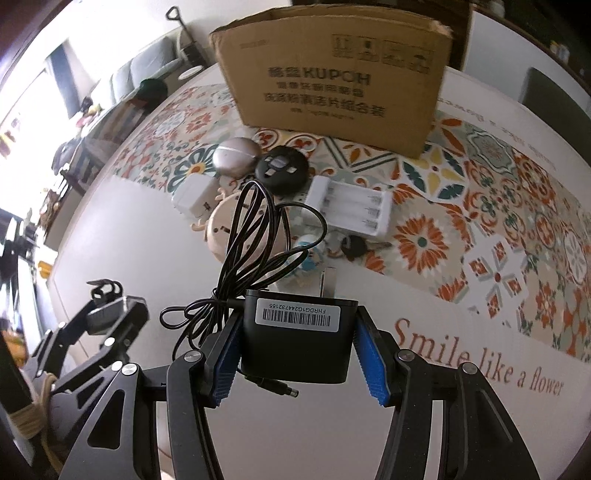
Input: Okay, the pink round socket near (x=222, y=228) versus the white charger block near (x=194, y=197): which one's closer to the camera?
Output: the pink round socket
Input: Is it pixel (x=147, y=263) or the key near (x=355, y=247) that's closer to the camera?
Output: the key near (x=355, y=247)
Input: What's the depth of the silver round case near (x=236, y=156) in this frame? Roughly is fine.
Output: approx. 22 cm
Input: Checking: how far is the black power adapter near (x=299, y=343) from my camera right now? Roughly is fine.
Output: approx. 9 cm
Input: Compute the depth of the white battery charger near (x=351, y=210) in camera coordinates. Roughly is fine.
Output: approx. 19 cm
